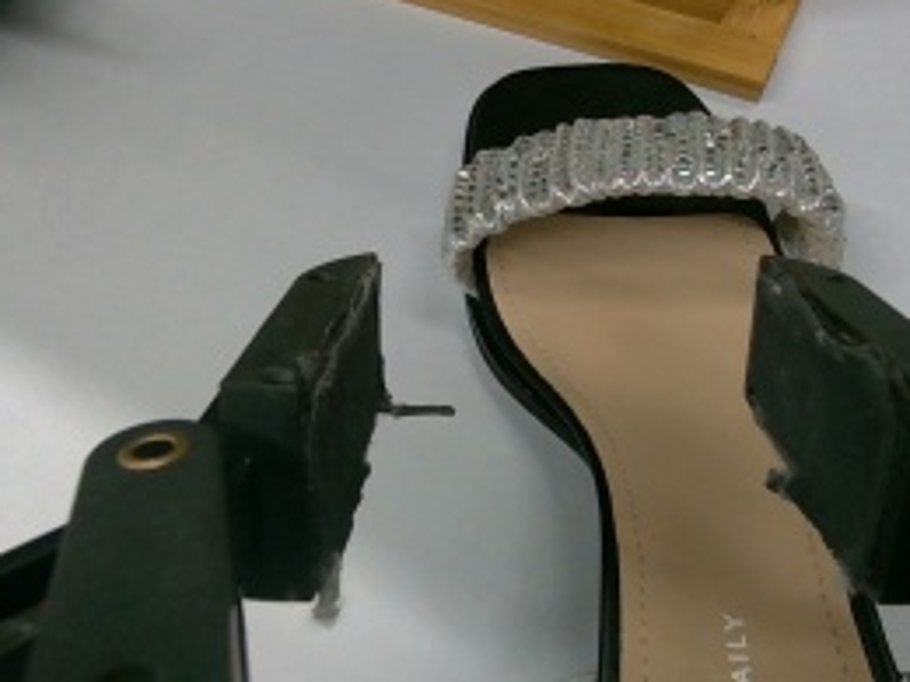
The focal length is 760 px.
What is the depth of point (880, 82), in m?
0.244
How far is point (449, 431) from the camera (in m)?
0.201
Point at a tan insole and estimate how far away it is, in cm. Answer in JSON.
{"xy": [621, 288], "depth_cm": 20.0}
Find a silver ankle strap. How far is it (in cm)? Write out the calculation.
Pixel: (698, 155)
Edges: (449, 212), (829, 183)
Apparent size = √((829 - 449)² + (212 - 183)²) = 381 px
Actual size ≈ 9.3 cm
Distance = focal length · actual size / apparent size = 760 · 9.3 / 381 = 18.6 cm
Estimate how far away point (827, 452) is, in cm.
8.2
